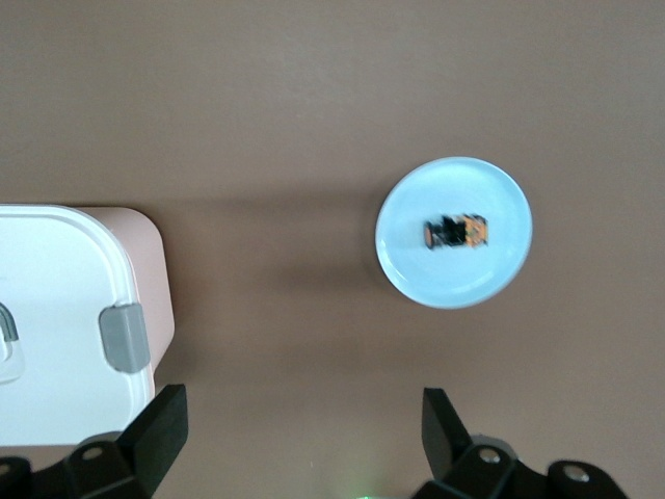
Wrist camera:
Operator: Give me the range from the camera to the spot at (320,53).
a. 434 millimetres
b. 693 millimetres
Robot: a.
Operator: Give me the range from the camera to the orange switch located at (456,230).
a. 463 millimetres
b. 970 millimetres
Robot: a.
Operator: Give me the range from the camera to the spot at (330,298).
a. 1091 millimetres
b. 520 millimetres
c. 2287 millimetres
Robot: b.
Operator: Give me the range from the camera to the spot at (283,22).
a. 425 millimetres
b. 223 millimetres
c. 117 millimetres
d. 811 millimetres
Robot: a.
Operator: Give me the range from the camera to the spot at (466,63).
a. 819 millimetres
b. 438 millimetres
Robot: b.
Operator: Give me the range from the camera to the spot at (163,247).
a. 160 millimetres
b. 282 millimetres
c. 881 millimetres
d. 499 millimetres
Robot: d.
